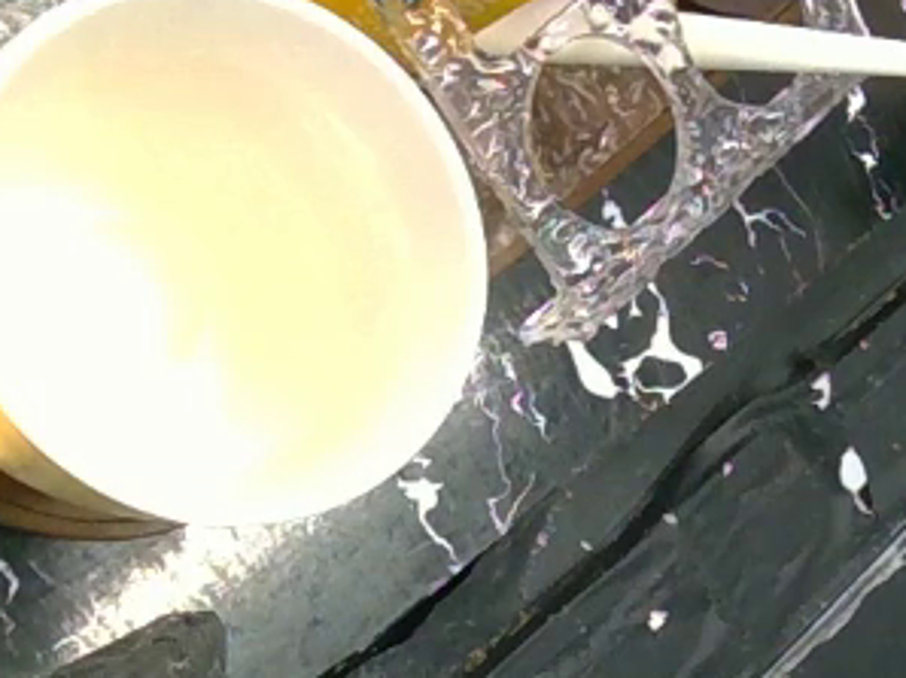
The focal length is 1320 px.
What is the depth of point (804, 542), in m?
0.43
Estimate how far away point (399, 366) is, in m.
0.21
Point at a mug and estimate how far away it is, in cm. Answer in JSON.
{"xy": [193, 247], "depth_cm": 19.9}
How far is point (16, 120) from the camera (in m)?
0.18
